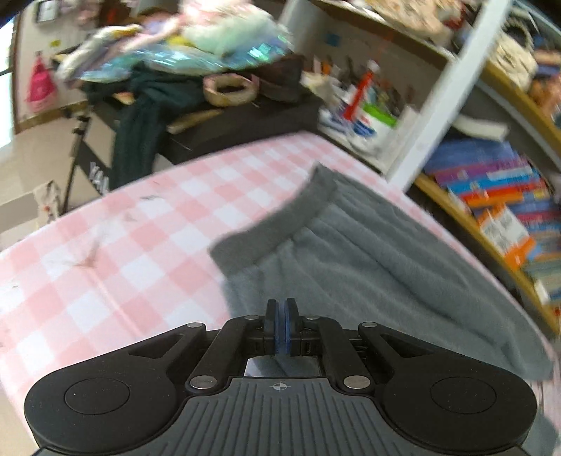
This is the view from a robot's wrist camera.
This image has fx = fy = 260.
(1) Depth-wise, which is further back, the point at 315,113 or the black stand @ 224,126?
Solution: The point at 315,113
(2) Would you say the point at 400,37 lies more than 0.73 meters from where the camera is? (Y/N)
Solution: N
